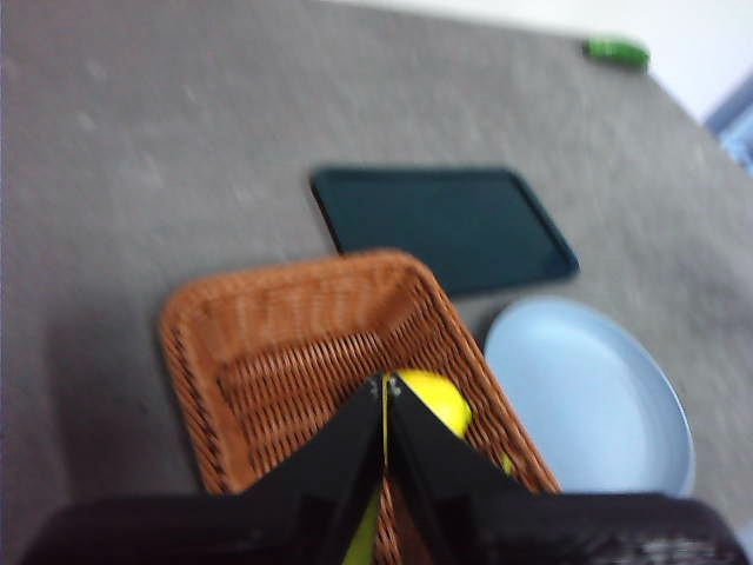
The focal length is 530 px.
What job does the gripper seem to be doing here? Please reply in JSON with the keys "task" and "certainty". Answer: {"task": "reaching into a basket, perhaps to pick up or put down an item", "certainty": "moderate"}
I'm aiming for the black tray at column 452, row 225: left or right from here? Answer: Right.
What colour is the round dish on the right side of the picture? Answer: The round dish is a pale blue.
Checking alignment with the basket at column 284, row 341: does the arm go left or right? Answer: Left.
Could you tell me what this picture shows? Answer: A dark gripper is over a woven basket with something bright yellow inside, next to a dark rectangular tray and a round dish on a grey surface, with a small green object farther back.
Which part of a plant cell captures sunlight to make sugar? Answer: The chloroplast
